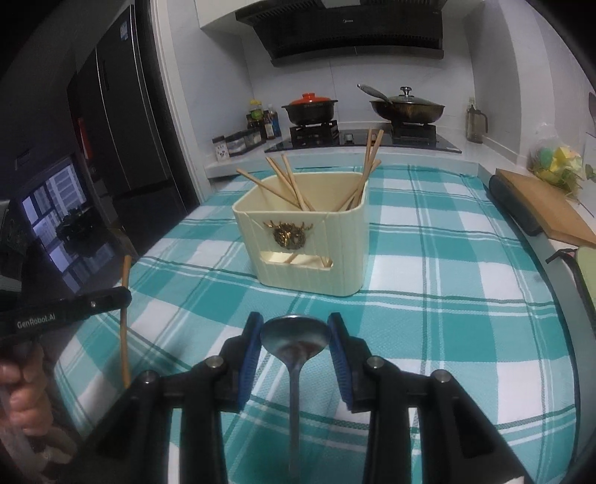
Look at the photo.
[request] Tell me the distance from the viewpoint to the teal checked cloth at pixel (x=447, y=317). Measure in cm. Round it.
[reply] 23 cm
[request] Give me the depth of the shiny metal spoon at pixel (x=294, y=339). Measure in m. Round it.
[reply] 0.10 m
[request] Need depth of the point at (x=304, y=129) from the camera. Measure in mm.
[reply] 882 mm
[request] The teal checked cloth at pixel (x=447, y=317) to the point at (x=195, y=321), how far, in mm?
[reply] 339 mm
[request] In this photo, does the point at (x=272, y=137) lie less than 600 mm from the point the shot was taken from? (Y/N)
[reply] N
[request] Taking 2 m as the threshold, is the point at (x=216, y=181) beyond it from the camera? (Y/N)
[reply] N
